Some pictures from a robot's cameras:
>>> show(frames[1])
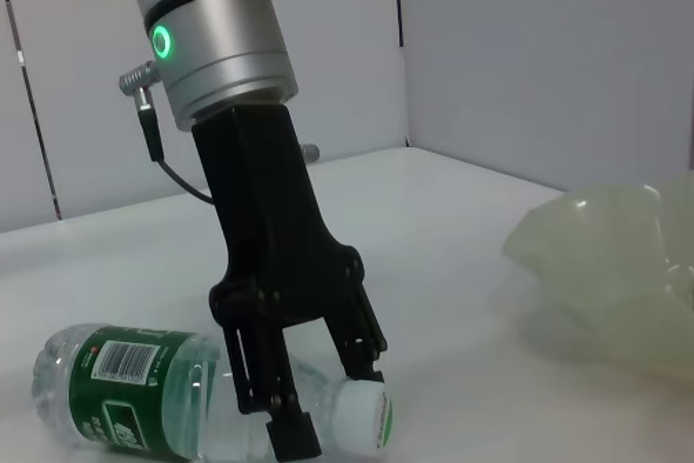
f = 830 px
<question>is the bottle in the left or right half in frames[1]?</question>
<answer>left</answer>
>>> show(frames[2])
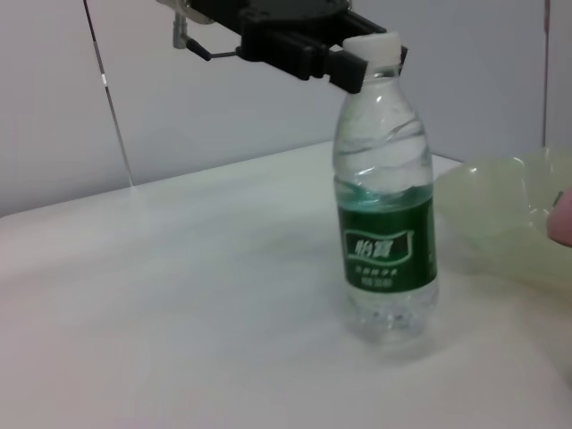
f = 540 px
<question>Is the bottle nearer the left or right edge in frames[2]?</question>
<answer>right</answer>
